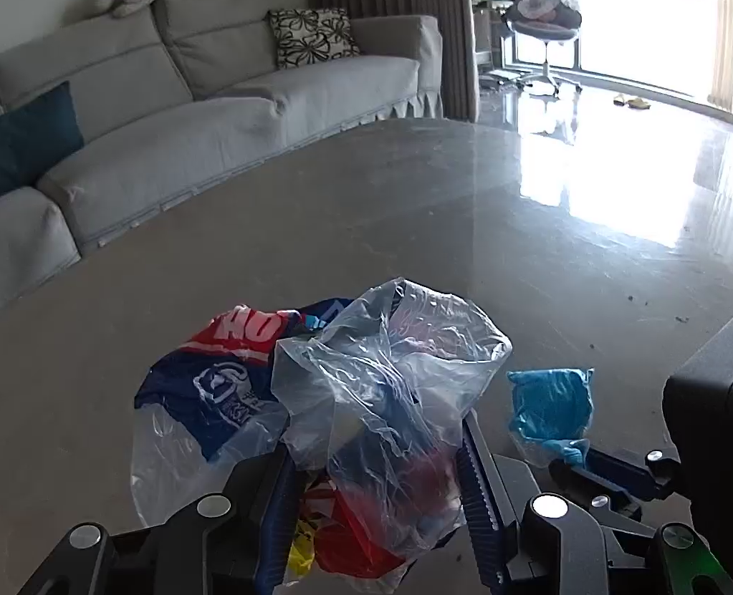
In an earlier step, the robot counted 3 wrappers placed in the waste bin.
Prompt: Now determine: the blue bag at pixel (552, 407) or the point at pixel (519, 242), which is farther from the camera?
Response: point at pixel (519, 242)

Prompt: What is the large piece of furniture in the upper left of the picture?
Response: A sofa

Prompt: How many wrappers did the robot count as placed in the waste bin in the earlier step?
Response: 3 wrappers

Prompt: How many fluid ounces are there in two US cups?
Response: There are 16 US fluid ounces in two US cups.

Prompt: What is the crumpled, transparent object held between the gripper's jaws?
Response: A plastic bag

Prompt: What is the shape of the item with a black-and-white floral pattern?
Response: It is roughly square.

